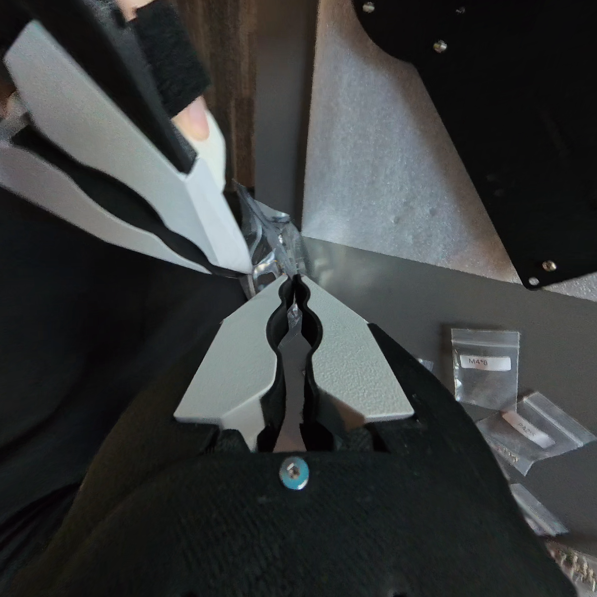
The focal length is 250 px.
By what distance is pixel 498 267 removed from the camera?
0.539ft

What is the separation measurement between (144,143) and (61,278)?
0.806 ft

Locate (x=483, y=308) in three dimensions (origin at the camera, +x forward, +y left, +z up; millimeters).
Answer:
(179, -132, -7)

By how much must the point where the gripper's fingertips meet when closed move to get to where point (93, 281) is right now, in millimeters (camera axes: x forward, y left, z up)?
(100, 206, 4)

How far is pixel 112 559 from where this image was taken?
0.131 ft

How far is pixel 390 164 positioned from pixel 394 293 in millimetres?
100

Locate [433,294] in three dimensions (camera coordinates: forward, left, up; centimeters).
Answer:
(19.6, -10.6, 0.3)

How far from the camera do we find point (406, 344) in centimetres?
22.1

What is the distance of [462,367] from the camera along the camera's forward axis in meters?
0.196

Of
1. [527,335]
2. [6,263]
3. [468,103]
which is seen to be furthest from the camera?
[6,263]

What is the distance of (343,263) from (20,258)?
0.292m

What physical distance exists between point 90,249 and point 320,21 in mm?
287

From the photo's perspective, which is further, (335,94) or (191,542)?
(335,94)

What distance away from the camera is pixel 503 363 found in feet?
0.584

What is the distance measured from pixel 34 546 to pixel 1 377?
0.551 ft

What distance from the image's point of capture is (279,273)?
14.6cm

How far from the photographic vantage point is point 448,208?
171 mm

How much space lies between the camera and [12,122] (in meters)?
0.079

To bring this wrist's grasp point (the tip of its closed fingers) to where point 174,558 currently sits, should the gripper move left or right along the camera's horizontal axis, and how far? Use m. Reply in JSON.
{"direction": "left", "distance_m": 0.018}

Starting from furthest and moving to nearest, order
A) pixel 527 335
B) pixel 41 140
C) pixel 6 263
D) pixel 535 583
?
1. pixel 6 263
2. pixel 527 335
3. pixel 41 140
4. pixel 535 583

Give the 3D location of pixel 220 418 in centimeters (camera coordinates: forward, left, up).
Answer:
(6.4, 2.0, -3.1)

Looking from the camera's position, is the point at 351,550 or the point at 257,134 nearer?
the point at 351,550

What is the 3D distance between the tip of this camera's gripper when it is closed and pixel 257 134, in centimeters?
18.5

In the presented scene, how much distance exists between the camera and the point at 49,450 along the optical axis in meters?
0.226

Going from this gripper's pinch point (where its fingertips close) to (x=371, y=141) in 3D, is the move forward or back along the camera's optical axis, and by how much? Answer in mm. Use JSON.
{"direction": "forward", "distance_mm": 35}

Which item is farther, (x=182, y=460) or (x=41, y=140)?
(x=41, y=140)
